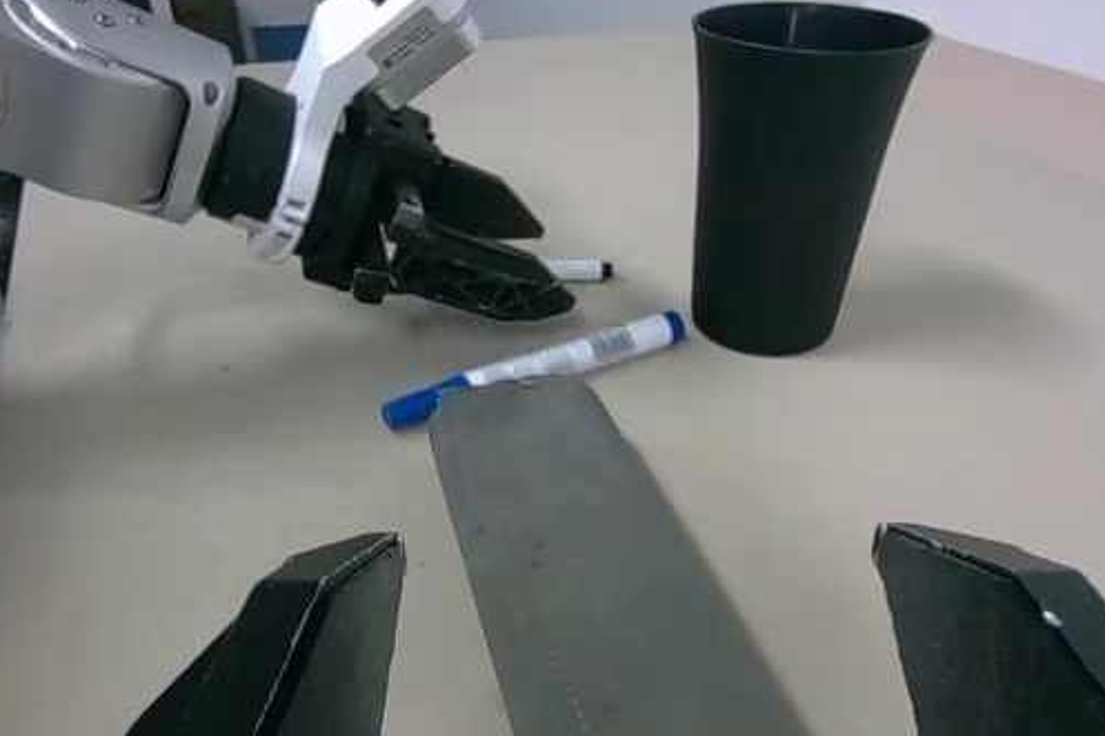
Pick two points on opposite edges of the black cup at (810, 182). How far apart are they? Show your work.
True size ~ 12.4 cm
Opposite edges: (810, 348), (812, 5)
Size in pixels = sqrt((812 - 810)**2 + (348 - 5)**2) = 343 px
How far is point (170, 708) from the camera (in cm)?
6.6
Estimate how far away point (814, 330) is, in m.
0.331
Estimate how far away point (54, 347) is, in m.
0.340
